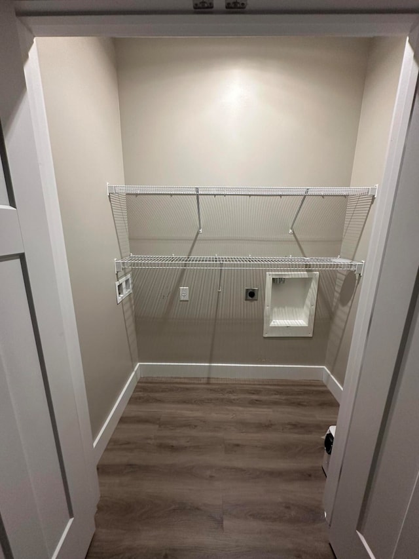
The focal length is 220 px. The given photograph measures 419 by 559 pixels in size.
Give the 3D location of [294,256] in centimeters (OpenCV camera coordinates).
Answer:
(68, -19, 176)

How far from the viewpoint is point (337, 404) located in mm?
1755

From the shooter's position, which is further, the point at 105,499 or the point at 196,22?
the point at 105,499

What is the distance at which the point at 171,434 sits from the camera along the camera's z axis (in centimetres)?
151

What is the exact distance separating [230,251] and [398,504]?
148 cm

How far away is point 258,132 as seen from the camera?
1.53 meters

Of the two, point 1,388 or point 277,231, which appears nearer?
point 1,388

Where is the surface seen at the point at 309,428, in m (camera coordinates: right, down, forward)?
(0.71, 1.06, 1.55)

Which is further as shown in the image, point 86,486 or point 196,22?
point 86,486

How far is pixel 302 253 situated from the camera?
5.77 feet

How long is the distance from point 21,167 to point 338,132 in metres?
1.86

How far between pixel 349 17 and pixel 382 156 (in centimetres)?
103

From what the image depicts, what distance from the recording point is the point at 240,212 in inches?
65.8

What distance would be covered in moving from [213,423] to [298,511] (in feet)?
2.14

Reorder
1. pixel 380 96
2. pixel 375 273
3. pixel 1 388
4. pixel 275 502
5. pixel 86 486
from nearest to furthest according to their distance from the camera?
pixel 1 388, pixel 375 273, pixel 86 486, pixel 275 502, pixel 380 96

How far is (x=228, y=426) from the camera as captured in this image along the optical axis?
5.13 ft

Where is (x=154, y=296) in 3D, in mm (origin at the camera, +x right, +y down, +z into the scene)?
(-474, 146, 1866)

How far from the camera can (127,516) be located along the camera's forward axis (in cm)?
107

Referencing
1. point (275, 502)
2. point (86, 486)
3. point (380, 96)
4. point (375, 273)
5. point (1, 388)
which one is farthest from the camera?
point (380, 96)

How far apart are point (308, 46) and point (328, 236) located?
1253 millimetres

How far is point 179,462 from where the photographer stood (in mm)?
1322

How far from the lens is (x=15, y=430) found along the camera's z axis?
59 cm

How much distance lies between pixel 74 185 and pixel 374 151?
179 cm
